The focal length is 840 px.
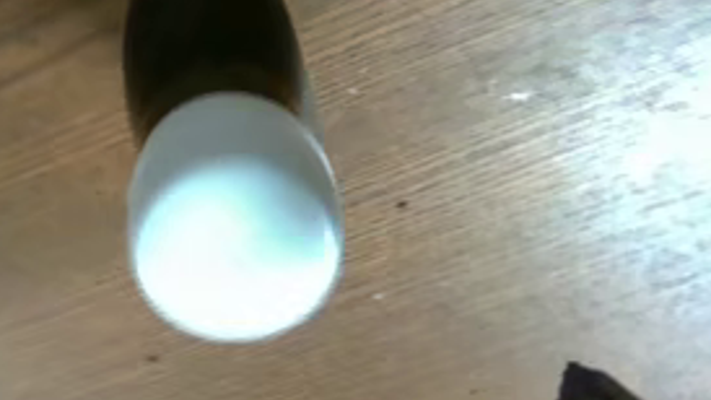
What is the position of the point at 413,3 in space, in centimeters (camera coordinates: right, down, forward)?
(1.4, -5.0, 21.8)

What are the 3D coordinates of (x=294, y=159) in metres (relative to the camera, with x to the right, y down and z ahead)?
(-0.008, -0.005, 0.111)

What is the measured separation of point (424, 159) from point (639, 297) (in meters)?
0.088

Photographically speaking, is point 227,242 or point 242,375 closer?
point 227,242

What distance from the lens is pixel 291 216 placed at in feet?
0.365

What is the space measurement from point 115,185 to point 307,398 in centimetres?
9.8

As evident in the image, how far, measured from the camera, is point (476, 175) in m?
0.248

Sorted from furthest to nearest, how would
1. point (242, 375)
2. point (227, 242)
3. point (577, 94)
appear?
point (242, 375) > point (577, 94) > point (227, 242)

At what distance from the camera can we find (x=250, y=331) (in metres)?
0.120

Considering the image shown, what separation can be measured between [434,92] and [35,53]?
0.350ft

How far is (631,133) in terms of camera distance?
0.250m

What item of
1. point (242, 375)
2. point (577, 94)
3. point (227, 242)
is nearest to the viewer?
point (227, 242)

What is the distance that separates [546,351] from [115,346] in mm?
136

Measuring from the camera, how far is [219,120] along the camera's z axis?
11.4 centimetres

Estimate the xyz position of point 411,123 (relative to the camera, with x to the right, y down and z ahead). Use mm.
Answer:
(14, -21, 236)

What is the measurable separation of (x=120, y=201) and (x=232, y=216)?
13.2cm

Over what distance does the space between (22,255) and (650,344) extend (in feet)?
0.653

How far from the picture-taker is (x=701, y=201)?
0.876 ft

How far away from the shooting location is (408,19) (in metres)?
0.220

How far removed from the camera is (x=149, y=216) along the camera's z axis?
10.9cm

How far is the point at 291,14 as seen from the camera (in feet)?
0.698
